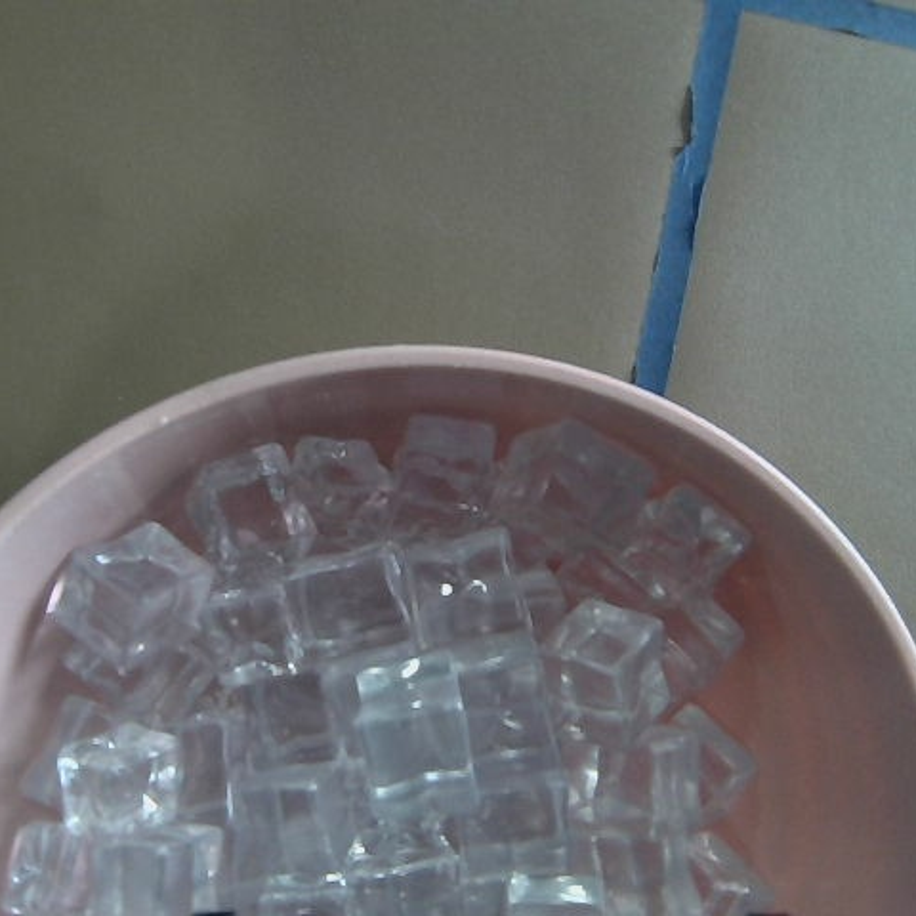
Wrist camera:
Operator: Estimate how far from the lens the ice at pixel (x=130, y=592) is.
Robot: around 182 millimetres
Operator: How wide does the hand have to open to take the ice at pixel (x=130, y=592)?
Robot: around 29 millimetres
